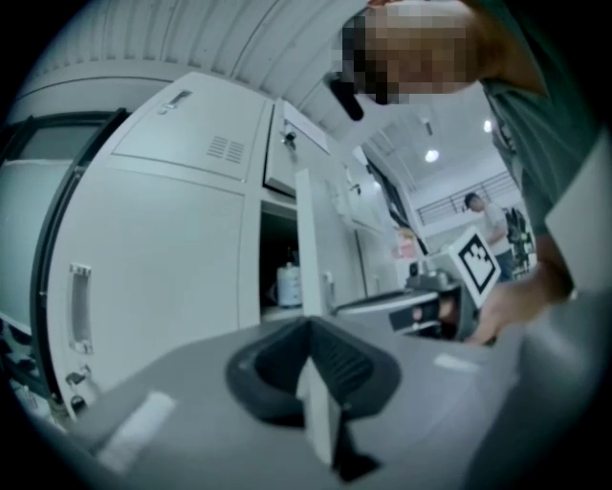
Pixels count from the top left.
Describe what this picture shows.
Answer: A fisheye view past a dark gripper shows pale metal cabinets with one door open, a person with a pixelated face leaning in at the right, and another person standing in the background.
Checking: how far is the spot at x=428, y=207 from the bottle at x=290, y=286? Tell me briefly.
Answer: Around 7.22 m, point to point.
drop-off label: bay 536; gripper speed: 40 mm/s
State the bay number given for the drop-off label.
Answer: 536
Which of these is closer to the viewer: the spot at x=353, y=242 or the bottle at x=290, y=286? Tell me briefly.
Answer: The bottle at x=290, y=286, it seems.
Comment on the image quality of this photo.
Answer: Fisheye distortion, dark corners, slightly soft
